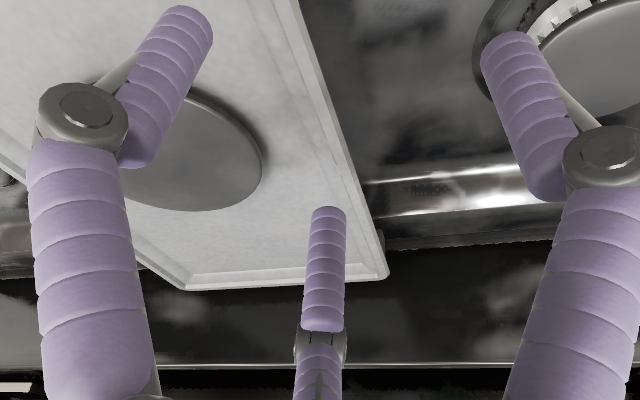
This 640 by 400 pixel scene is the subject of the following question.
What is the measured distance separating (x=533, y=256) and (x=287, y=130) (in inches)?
9.36

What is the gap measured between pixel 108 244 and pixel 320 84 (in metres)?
0.120

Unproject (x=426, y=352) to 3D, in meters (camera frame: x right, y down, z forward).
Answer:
(0.079, 0.113, 0.318)

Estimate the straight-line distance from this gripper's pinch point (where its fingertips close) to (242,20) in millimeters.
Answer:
60

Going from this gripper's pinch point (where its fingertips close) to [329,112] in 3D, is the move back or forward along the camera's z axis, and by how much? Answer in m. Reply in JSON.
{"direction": "forward", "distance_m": 0.052}

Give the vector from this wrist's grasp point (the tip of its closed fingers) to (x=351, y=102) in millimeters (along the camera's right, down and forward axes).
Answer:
(14, -38, 135)

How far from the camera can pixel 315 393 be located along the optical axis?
0.114 metres

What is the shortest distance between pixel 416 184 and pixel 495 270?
0.313 feet

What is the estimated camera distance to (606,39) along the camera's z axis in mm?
189

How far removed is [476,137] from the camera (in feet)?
0.935

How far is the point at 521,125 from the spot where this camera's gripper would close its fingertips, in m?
0.054

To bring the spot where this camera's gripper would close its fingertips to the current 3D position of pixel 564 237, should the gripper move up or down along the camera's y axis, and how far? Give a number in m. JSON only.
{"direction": "down", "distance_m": 0.028}

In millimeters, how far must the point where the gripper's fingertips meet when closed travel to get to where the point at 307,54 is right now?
43

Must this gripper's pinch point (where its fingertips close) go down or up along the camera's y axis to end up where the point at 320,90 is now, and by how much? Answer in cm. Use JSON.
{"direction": "up", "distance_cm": 2.2}

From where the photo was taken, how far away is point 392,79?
0.247 m

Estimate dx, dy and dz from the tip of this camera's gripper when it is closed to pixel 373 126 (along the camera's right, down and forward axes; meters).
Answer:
(0.030, -0.026, 0.153)

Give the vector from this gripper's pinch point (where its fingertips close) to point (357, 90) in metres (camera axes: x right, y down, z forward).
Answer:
(0.017, -0.043, 0.127)

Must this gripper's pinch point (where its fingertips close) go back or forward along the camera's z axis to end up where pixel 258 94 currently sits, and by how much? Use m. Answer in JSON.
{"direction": "forward", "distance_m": 0.056}

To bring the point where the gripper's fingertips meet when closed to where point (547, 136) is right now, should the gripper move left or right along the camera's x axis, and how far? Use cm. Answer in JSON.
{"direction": "right", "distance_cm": 3.8}

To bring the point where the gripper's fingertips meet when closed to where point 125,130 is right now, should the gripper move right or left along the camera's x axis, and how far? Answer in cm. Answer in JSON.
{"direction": "left", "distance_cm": 4.0}
